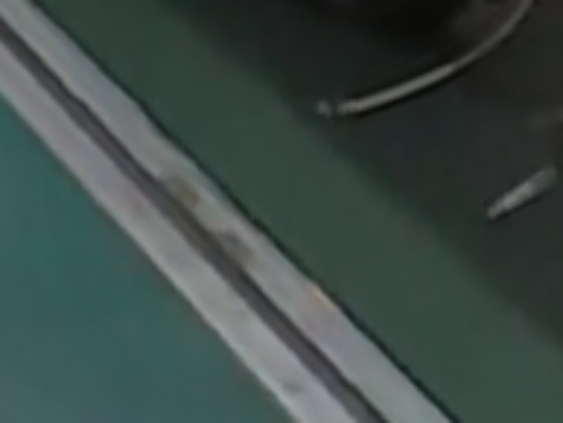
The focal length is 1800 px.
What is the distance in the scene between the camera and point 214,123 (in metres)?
0.831

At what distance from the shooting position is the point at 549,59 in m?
0.842

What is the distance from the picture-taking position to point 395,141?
0.768m

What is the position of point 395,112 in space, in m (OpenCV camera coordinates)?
(0.049, -0.043, 0.785)

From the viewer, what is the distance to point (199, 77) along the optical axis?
0.856 m

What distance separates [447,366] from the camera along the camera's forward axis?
23.76 inches

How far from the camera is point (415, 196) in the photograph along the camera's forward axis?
2.434 feet

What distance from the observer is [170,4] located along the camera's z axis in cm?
89.4

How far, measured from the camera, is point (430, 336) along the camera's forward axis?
2.047ft

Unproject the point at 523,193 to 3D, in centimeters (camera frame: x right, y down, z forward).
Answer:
(9.6, -0.7, 72.1)

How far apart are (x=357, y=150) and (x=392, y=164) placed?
0.056ft

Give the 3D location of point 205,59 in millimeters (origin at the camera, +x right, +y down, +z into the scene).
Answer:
(-36, -73, 862)

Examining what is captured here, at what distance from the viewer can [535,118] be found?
0.790 meters
